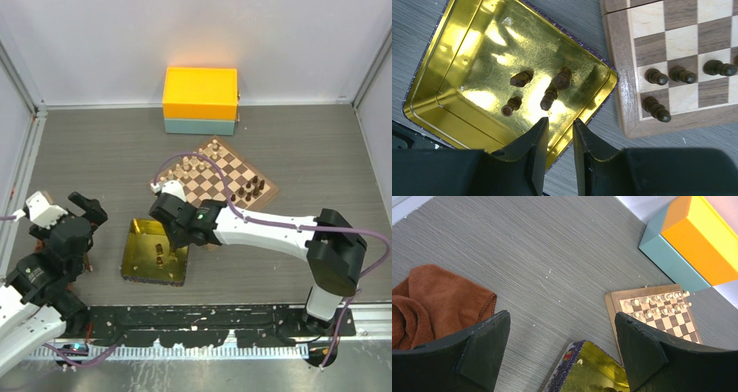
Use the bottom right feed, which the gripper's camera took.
Input: What is the distance between point (472, 265) and the rust-brown cloth at (432, 298), measured point to point (centimeters)? Answer in JSON.
Output: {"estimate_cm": 9.1}
Input: Under 40 cm from the camera, the rust-brown cloth at (432, 298)? Answer in JSON.
Output: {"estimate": true}
Input: Estimate depth: point (437, 302). (Unit: centimeters) Answer in JSON.
Output: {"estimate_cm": 22.9}
